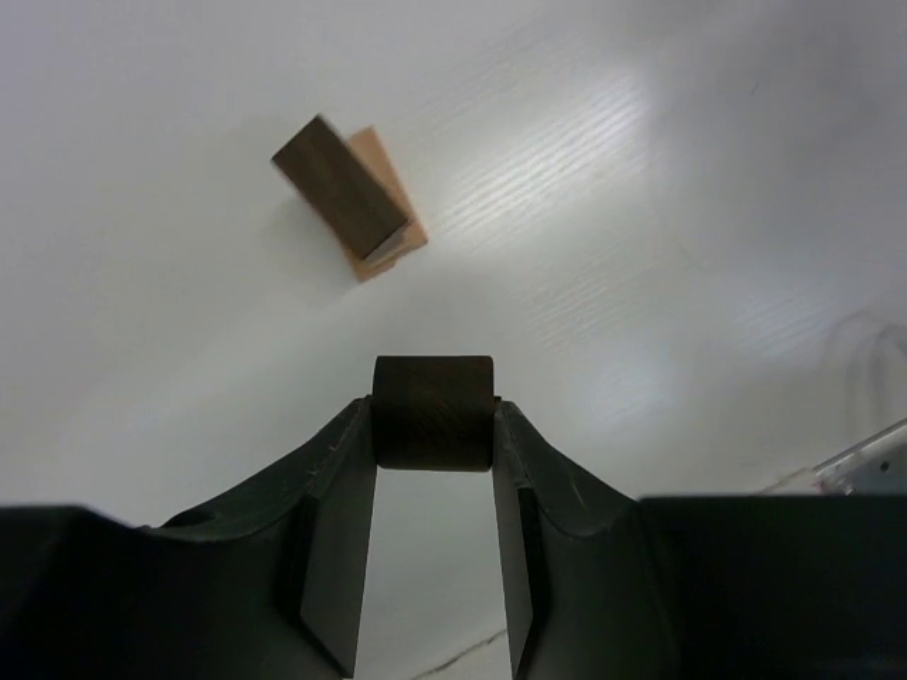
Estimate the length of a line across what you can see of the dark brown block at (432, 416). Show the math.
Physical size ≈ 3.0 cm
Endpoints: (432, 356), (432, 469)
Apparent size = 469 - 356 = 113 px
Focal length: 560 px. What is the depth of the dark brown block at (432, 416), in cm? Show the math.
Depth = focal length × physical size / apparent size = 560 × 3.0 / 113 = 14.9 cm
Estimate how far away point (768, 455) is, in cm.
36.7
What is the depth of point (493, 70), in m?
0.331
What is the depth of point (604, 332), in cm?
35.4
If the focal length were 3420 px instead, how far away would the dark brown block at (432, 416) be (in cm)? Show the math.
Depth = focal length × physical size / apparent size = 3420 × 3.0 / 113 = 90.8 cm
